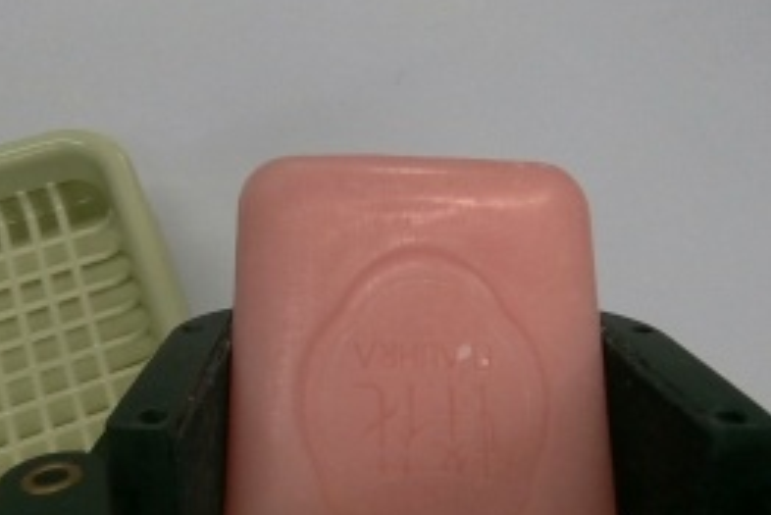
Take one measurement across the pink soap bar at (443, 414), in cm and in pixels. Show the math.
True size ≈ 4.4 cm
Edge pixels: (231, 414), (604, 414)
Size in the image = 604 - 231 = 373 px
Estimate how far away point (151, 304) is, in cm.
16.8
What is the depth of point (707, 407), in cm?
6.7
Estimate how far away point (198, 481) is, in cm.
7.0
